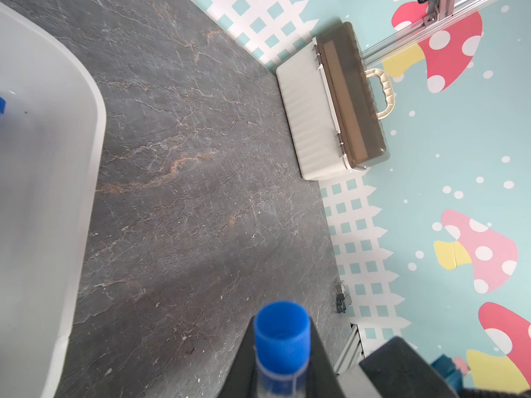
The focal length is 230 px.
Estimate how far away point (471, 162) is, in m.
0.576
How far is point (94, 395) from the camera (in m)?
0.179
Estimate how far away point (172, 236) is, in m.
0.266
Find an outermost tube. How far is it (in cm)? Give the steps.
Location: (281, 323)
Endpoints: (255, 337), (310, 337)
Span in pixels = 310 - 255 = 55 px
Actual span ≈ 1.6 cm
Distance = focal length · actual span / span in pixels = 230 · 1.6 / 55 = 6.7 cm
